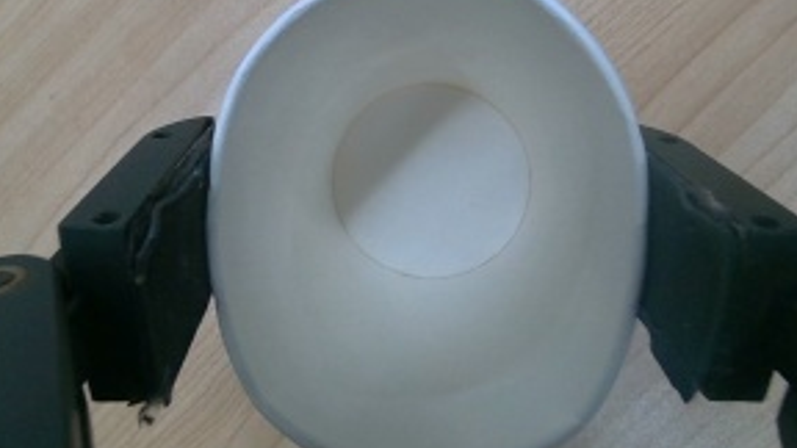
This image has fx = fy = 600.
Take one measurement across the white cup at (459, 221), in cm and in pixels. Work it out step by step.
Real size ~ 6.5 cm
Edge pixels: (208, 221), (643, 221)
Size in the image = 643 - 208 = 435 px
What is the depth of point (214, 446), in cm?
18.3
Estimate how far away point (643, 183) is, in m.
0.09
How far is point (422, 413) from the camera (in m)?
0.10
